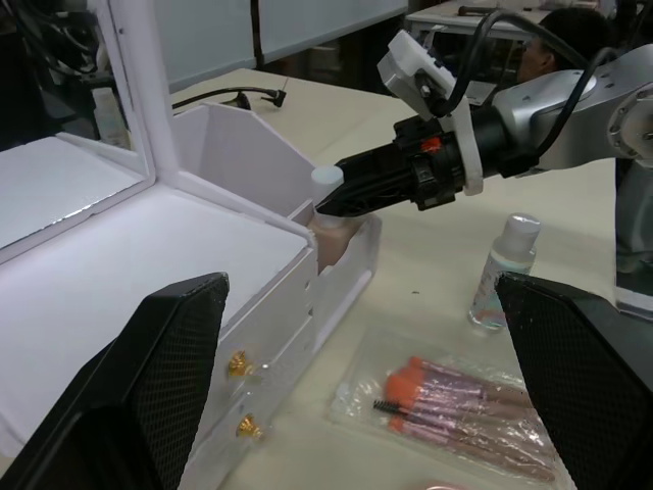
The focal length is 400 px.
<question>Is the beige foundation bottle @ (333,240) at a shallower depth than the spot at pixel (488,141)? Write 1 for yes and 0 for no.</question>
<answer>0</answer>
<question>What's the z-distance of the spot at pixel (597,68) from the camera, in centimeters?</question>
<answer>approximately 25.3 cm</answer>
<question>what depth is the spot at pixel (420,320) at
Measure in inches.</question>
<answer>approximately 13.4 in</answer>
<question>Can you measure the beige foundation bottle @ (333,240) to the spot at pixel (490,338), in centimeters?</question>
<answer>approximately 15.0 cm</answer>
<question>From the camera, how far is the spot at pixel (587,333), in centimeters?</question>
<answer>approximately 6.8 cm</answer>
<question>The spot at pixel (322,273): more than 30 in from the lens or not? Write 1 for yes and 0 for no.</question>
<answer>0</answer>
